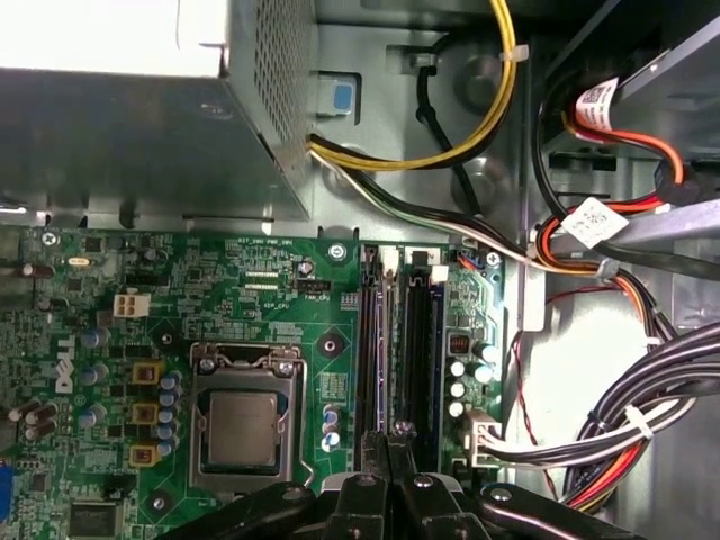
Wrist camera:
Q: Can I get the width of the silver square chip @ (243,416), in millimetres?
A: It measures about 30 millimetres.
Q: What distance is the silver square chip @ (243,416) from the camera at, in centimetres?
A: It's roughly 19.9 centimetres from the lens.
